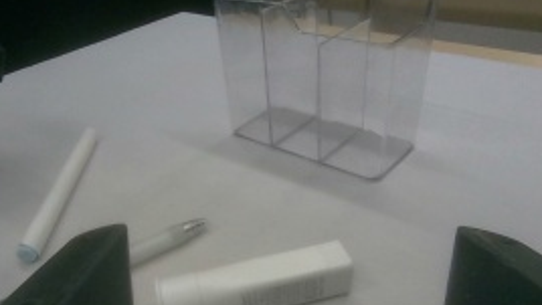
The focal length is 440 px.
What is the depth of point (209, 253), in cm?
24.2
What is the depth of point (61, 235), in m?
0.27
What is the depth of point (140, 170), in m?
0.32
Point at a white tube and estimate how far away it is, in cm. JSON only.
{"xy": [272, 283], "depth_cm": 19.3}
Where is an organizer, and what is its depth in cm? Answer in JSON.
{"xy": [324, 39], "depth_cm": 24.7}
